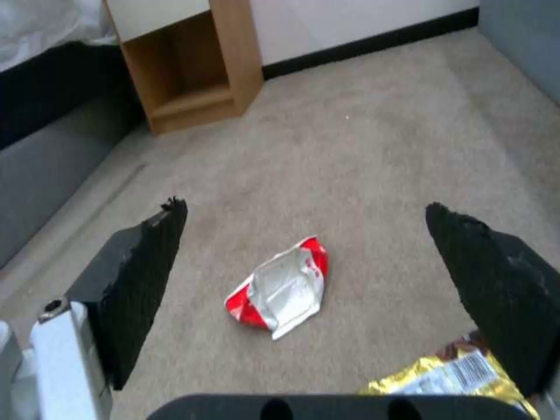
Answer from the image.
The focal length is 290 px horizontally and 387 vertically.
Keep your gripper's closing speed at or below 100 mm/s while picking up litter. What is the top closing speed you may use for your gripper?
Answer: 100 mm/s
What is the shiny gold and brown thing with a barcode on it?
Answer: It looks like a wrapper.
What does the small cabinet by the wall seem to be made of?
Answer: It seems to be made of wood or a wood-look board.
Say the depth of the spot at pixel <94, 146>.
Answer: 107.3 centimeters
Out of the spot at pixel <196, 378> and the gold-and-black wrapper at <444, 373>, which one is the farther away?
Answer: the spot at pixel <196, 378>
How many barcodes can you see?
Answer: One
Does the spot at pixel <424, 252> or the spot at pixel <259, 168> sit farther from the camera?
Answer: the spot at pixel <259, 168>
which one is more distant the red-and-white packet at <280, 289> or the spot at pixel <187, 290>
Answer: the spot at pixel <187, 290>
